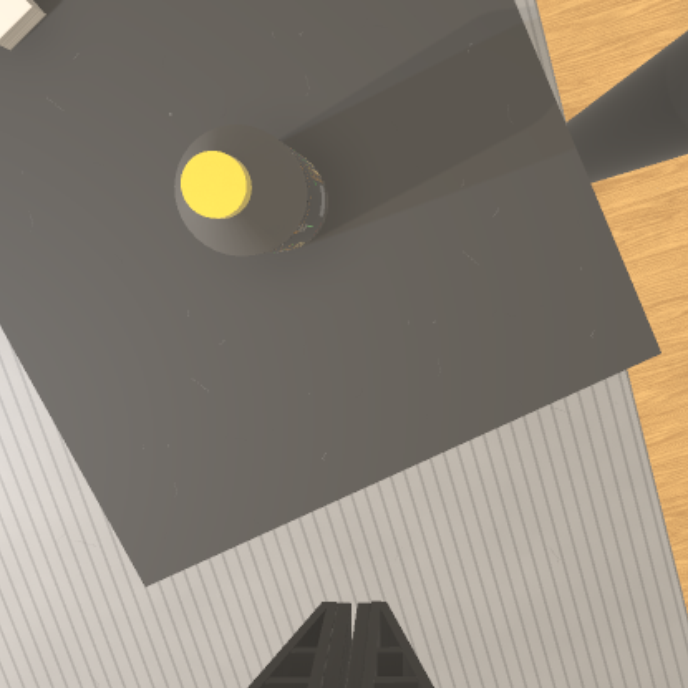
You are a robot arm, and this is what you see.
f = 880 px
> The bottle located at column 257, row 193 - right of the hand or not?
No
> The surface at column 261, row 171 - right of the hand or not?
No
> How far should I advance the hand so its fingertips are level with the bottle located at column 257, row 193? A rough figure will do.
About 30 centimetres along the axis.
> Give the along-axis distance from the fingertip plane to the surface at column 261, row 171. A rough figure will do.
Roughly 30 centimetres.
